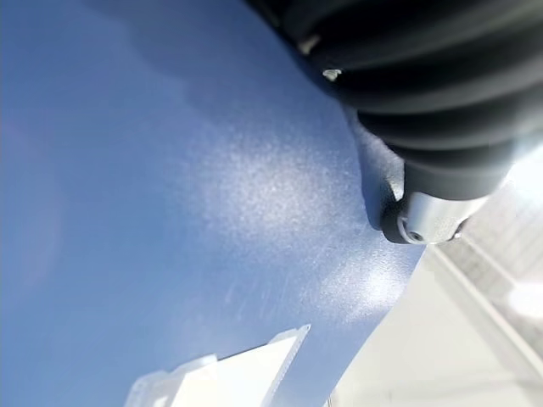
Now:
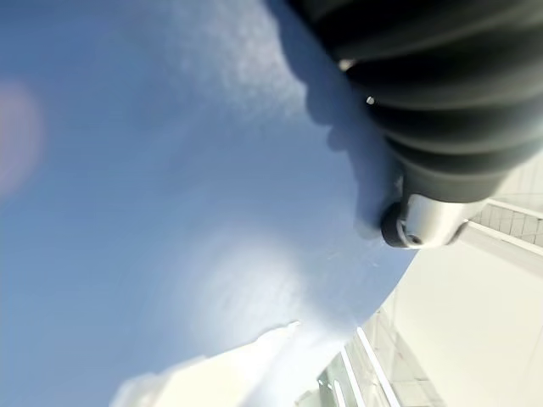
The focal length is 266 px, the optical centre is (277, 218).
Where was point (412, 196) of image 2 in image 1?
on the gripper
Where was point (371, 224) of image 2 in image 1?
moved
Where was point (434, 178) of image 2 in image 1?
on the gripper
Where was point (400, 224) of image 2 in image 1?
on the gripper
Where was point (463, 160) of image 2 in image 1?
on the gripper
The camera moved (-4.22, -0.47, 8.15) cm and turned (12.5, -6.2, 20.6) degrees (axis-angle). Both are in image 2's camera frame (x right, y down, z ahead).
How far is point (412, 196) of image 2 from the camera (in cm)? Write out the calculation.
Match in image 1: it moves with the camera, so can't triangulate
Estimated depth ~ 8.4 cm
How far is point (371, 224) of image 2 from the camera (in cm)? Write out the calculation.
Match in image 1: it moved, so can't triangulate
Estimated depth ~ 10.5 cm
